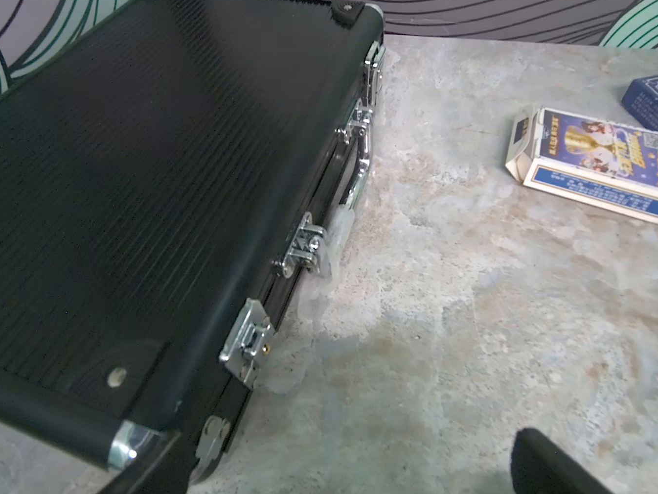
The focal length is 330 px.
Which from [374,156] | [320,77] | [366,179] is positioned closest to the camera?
[320,77]

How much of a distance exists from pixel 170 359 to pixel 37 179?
0.128 m

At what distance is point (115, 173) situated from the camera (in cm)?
17.8

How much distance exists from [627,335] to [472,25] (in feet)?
1.088

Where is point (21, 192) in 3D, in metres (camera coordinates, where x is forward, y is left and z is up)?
(0.175, 0.152, 0.025)

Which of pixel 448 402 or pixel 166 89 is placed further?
pixel 166 89

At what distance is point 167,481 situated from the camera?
3.35 inches

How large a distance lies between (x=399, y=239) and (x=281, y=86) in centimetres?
11.8

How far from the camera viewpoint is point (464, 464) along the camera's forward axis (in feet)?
0.482

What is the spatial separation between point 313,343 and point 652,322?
19.0cm

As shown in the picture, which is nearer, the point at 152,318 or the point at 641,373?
the point at 152,318

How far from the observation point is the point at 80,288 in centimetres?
14.2

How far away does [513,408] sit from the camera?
0.157 metres

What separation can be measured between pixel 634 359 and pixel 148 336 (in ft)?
0.764

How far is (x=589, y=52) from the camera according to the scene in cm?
31.1

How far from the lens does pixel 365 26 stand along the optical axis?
0.239m

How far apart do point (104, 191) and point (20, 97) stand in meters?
0.111

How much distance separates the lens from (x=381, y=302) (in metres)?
0.196

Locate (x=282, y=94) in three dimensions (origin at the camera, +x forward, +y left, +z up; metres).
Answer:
(0.204, 0.028, 0.086)

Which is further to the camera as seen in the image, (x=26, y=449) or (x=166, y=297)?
(x=26, y=449)

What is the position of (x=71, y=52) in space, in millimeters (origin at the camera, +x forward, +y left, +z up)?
(242, 177, 126)

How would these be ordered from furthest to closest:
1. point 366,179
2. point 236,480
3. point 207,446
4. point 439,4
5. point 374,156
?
1. point 439,4
2. point 374,156
3. point 366,179
4. point 236,480
5. point 207,446

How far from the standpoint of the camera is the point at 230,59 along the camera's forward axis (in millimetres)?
227
